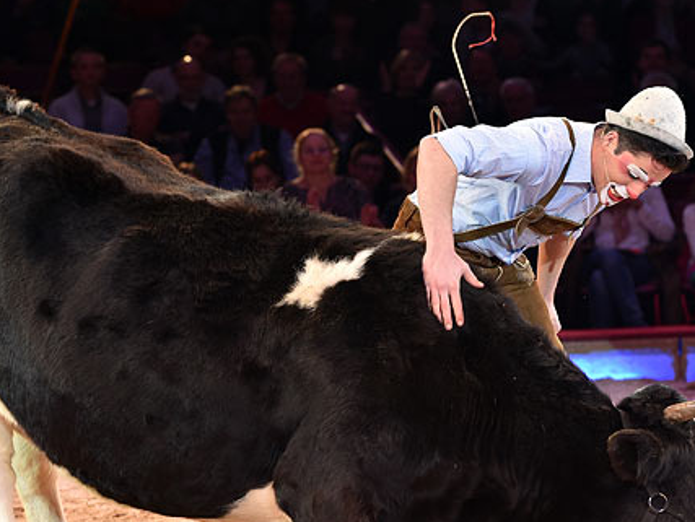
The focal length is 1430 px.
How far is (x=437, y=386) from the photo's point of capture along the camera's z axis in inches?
160

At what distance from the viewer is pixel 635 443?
4.07 meters

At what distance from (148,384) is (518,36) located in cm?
927

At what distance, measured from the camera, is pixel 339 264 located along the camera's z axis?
4280mm

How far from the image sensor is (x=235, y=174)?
35.1 feet

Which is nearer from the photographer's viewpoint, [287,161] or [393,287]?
[393,287]

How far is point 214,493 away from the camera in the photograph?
13.9 ft

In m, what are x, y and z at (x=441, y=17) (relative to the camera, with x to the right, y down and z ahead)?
(0.89, -2.30, 13.51)

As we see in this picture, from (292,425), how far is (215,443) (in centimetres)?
25

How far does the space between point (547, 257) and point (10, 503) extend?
6.75 ft

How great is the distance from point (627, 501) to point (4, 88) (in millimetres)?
2840

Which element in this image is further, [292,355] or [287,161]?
[287,161]

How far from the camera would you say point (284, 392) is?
13.5 feet

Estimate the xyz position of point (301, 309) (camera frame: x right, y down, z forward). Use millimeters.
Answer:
(-134, 143, 4179)

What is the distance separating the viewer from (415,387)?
4043mm

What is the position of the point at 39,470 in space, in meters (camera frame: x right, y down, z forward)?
(-1.10, 0.75, 5.07)

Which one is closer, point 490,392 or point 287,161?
point 490,392

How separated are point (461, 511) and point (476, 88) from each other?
317 inches

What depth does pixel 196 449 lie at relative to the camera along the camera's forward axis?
421 cm

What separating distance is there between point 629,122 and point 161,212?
1511 millimetres

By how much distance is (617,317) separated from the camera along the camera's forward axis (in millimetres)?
10154
